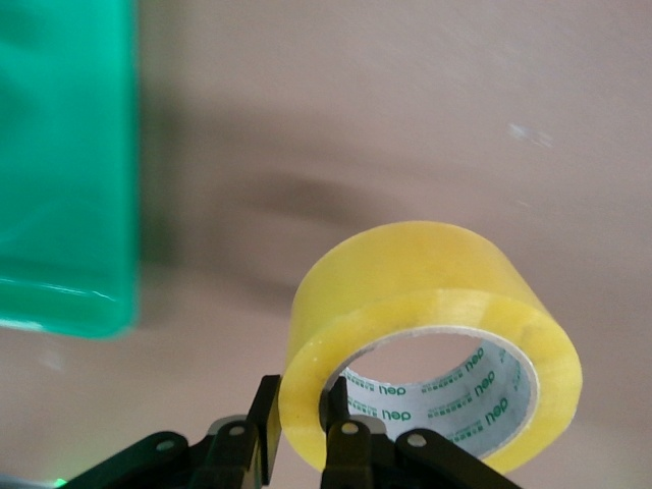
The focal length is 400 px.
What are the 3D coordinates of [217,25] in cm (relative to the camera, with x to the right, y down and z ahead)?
(-7.3, -14.6, 25.7)

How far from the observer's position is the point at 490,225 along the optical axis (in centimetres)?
31.9

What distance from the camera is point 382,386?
0.189 m

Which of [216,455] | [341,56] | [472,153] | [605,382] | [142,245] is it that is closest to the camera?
[216,455]

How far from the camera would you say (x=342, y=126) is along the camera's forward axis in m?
0.286

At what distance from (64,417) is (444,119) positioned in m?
0.462

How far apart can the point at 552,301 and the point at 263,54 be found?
1.029ft

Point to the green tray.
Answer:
(62, 172)

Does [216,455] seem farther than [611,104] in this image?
No

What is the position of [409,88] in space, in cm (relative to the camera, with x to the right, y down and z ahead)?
(5.6, -11.2, 27.5)

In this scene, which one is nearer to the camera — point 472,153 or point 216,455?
point 216,455

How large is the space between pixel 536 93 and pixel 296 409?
268mm

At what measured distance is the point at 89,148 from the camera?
287mm

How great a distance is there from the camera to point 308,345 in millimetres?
127

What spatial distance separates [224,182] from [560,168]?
25.7 centimetres

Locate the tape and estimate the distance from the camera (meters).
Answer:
(438, 289), 0.117 meters

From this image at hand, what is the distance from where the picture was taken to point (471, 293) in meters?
0.117

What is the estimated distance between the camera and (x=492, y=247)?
0.493 feet

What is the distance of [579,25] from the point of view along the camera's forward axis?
260 millimetres
